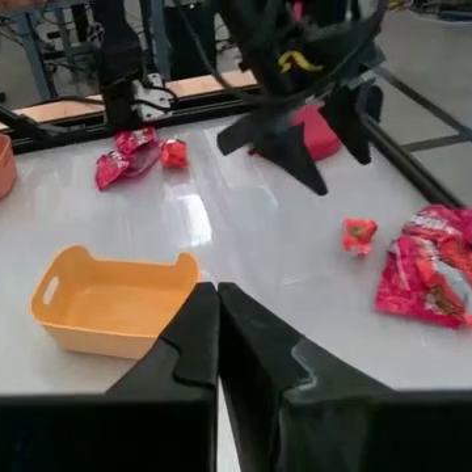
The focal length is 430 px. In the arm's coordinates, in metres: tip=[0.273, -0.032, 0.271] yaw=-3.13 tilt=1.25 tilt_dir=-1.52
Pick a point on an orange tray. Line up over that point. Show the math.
Orange tray: pixel (105, 302)
Going straight down, the gripper lands: below the image
Gap right in the image ≈ -0.117 m
Gap up in the image ≈ 0.237 m
Image right, in the arm's axes = (cos(yaw), sin(yaw)) = (cos(-3.13), sin(-3.13)) = (-1.000, -0.012)
Image up, in the arm's axes = (-sin(yaw), cos(yaw)) = (0.012, -1.000)
Move = gap right * image right + gap up * image up = -0.117 * (-1.000, -0.012) + 0.237 * (0.012, -1.000) = (0.120, -0.236) m
New position = tip + move = (0.273, -0.032) + (0.120, -0.236) = (0.393, -0.268) m
Distance to move = sqrt(0.120^2 + (-0.236)^2) = 0.265 m
Lined up to begin with (within 0.02 m)? 0.265 >= 0.02, so no
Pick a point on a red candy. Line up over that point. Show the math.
Red candy: pixel (358, 228)
Going straight down, the gripper lands: below the image
Gap right in the image ≈ 0.166 m
Gap up in the image ≈ 0.304 m
Image right, in the arm's axes = (cos(yaw), sin(yaw)) = (cos(-3.13), sin(-3.13)) = (-1.000, -0.012)
Image up, in the arm's axes = (-sin(yaw), cos(yaw)) = (0.012, -1.000)
Move = gap right * image right + gap up * image up = 0.166 * (-1.000, -0.012) + 0.304 * (0.012, -1.000) = (-0.162, -0.306) m
New position = tip + move = (0.273, -0.032) + (-0.162, -0.306) = (0.111, -0.338) m
Distance to move = sqrt((-0.162)^2 + (-0.306)^2) = 0.346 m
Lined up to begin with (within 0.02 m)? 0.346 >= 0.02, so no
